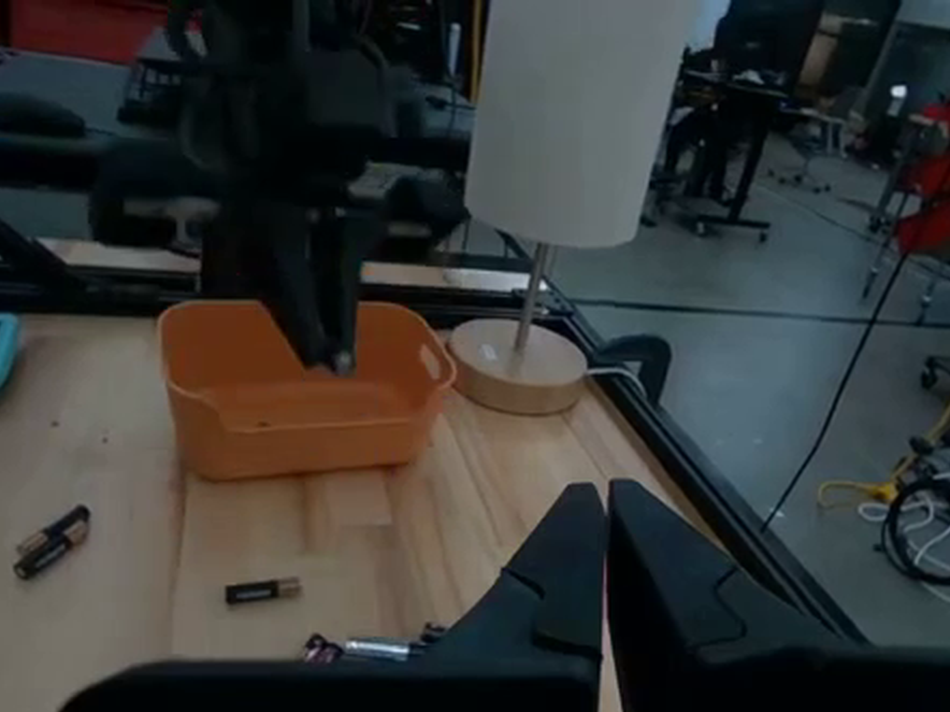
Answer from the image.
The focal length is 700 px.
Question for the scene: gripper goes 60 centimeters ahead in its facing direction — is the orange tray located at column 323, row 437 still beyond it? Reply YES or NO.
NO
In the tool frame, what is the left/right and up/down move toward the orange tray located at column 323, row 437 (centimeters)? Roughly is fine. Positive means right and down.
(-15, 15)
